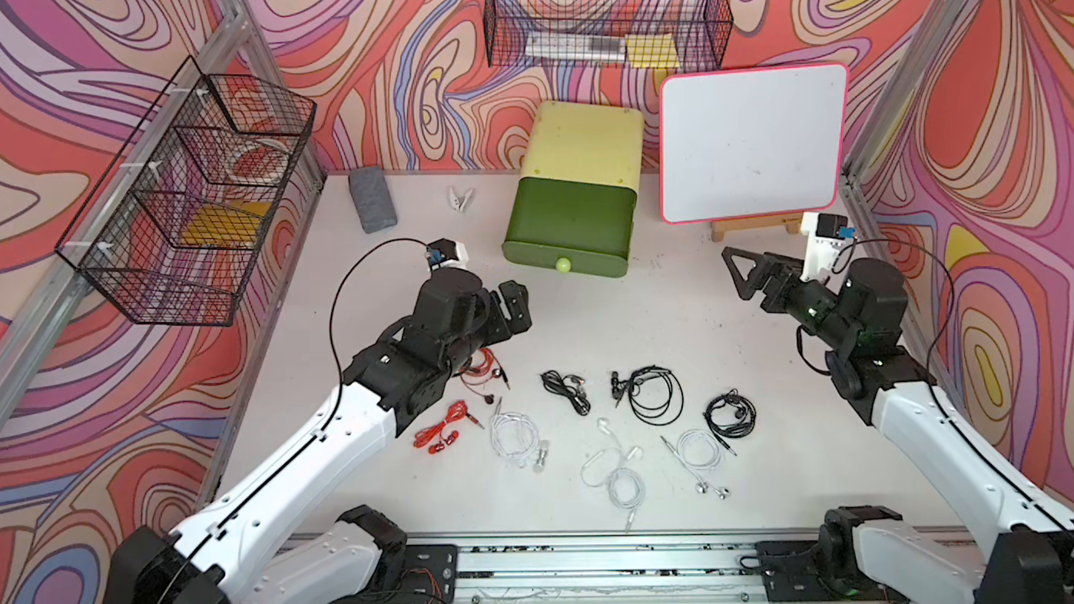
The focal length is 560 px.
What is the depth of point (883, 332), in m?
0.630
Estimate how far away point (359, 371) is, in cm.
55.2
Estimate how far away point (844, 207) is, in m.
1.172
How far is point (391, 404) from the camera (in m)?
0.527
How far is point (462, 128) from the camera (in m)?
1.178
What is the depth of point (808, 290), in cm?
71.7
